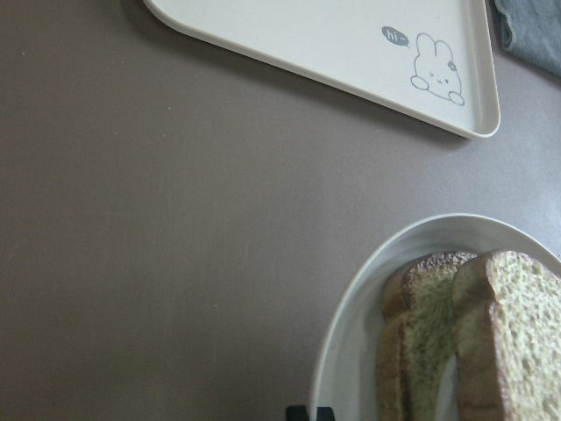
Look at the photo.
By my estimate, the point at (436, 161) is 323 mm from the camera.
The point at (124, 380) has a depth from the camera of 191 mm.
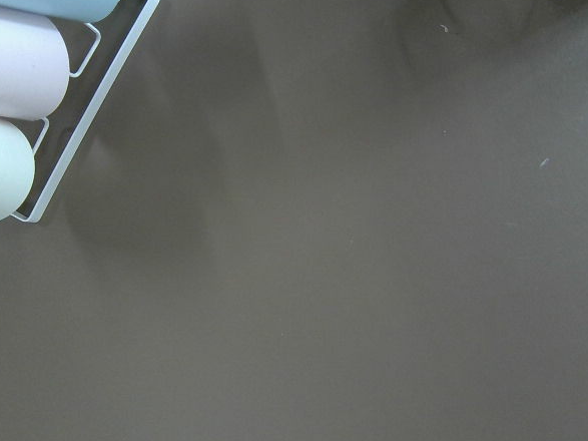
By my estimate, the point at (219, 222) is 390 mm from the camera.
The point at (552, 15) has a depth from the camera of 381 mm.
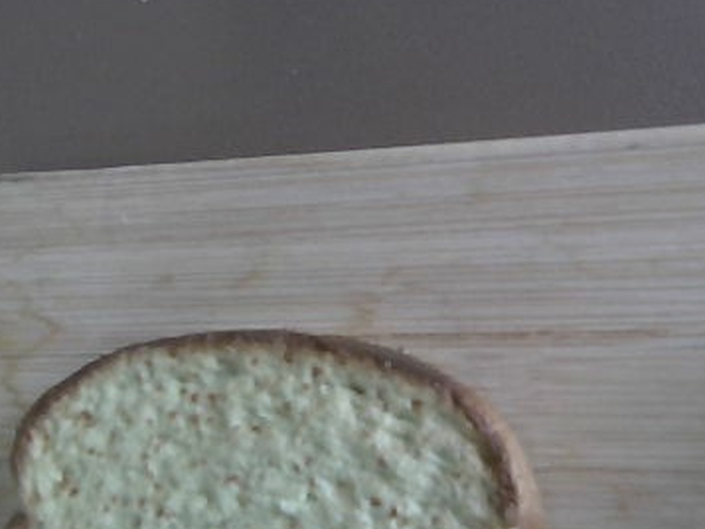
By my estimate, the point at (291, 277) is 190 mm from the camera.
The point at (413, 320) has a depth from the camera of 181 mm.
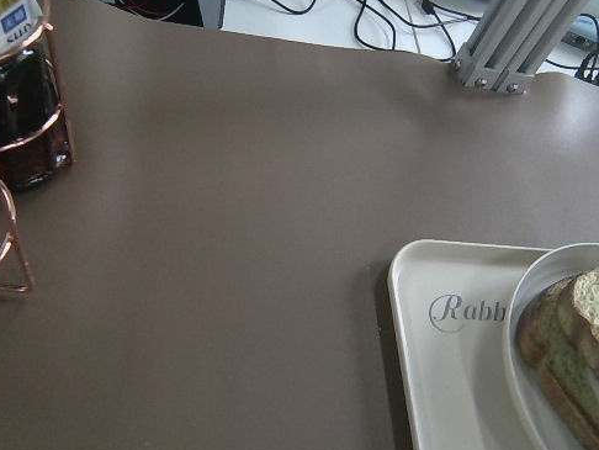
By my estimate, the point at (380, 280) is 377 mm from the camera.
The point at (0, 377) has a depth from the camera of 296 mm.
